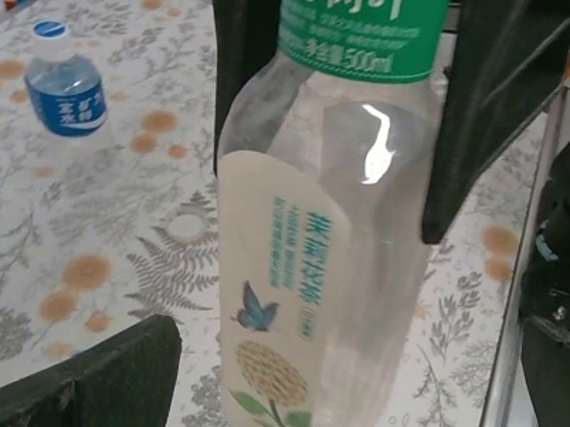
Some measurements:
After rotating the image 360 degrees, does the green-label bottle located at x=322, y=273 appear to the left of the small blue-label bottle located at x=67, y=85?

No

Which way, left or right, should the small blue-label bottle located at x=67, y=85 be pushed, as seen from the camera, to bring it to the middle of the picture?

Right

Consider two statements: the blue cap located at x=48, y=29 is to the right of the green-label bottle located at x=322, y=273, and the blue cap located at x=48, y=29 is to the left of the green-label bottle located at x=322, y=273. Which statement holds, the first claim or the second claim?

The second claim

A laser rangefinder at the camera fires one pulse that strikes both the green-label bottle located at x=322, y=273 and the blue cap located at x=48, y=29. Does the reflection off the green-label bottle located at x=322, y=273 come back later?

No

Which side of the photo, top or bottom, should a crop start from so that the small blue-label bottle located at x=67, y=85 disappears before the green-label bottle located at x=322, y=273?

Top

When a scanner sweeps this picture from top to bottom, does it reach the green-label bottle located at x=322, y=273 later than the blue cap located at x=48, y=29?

Yes

